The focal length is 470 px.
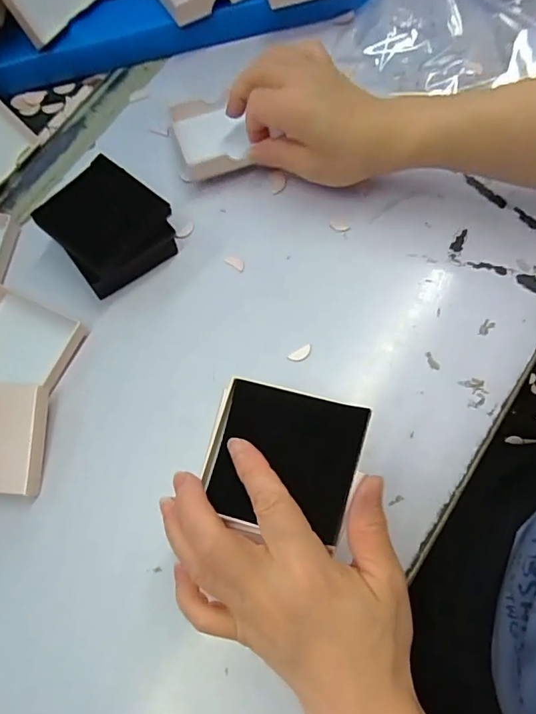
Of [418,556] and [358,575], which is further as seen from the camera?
[418,556]

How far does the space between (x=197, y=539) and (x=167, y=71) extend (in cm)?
42.6

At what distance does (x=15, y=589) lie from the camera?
0.285 m

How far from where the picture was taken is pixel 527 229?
401mm

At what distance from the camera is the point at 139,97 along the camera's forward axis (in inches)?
18.14

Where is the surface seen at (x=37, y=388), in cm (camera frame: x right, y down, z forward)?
(-15.7, 2.4, 32.1)

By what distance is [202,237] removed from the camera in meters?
0.400

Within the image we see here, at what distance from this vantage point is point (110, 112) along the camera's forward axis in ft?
1.490

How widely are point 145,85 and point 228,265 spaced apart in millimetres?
194

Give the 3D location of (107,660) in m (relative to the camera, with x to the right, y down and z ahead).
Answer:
(-0.101, 0.190, 0.262)

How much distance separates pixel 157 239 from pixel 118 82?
7.34 inches

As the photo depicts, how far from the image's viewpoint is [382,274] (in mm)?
383

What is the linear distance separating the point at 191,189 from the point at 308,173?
96 mm

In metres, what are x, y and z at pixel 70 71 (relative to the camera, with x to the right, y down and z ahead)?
(-0.172, -0.239, 0.468)

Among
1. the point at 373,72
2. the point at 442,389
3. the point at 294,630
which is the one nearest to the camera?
the point at 294,630

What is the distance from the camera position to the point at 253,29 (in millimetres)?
487

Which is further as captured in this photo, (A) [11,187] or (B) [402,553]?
(A) [11,187]

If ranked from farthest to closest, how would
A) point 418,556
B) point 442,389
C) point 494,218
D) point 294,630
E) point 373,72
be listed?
point 373,72 > point 494,218 > point 442,389 > point 418,556 > point 294,630

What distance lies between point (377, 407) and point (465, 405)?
6.2cm

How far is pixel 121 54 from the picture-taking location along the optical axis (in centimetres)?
46.8

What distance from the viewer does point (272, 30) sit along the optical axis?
1.612 feet

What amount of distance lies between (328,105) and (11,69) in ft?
0.905

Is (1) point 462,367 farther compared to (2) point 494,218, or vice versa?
(2) point 494,218
